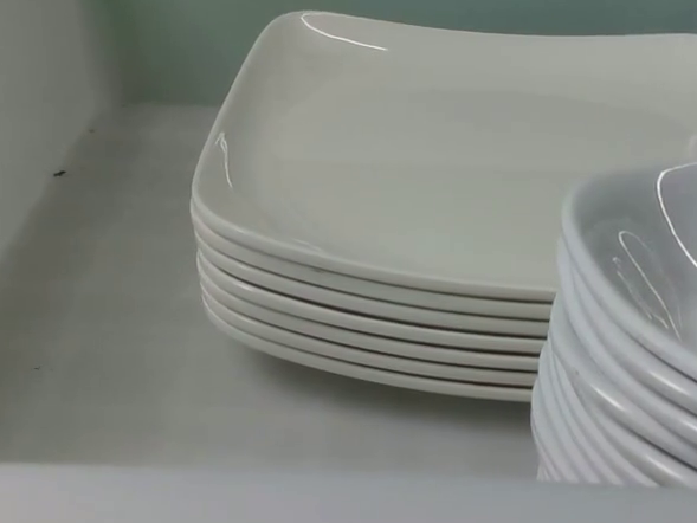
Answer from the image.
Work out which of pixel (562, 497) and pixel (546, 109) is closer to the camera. Pixel (562, 497)
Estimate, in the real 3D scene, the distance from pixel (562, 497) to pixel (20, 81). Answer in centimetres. 38 centimetres
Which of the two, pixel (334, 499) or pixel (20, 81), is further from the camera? Pixel (20, 81)
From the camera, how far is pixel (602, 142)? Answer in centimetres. 46 centimetres
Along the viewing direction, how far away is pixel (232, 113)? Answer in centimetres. 42 centimetres
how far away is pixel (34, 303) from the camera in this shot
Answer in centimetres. 42 centimetres
